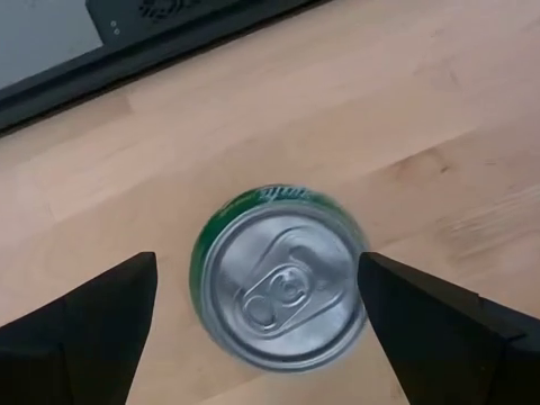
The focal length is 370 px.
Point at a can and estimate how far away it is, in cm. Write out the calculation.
Pixel: (281, 243)
Edges: (276, 370), (279, 185)
Apparent span = √((279 − 276)² + (370 − 185)²) = 185 px
Physical span ≈ 6.0 cm
Distance = focal length × physical span ÷ apparent span = 370 × 6.0 ÷ 185 = 12.0 cm
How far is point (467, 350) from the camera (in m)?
0.066
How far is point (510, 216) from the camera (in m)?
0.234
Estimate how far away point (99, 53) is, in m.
0.227
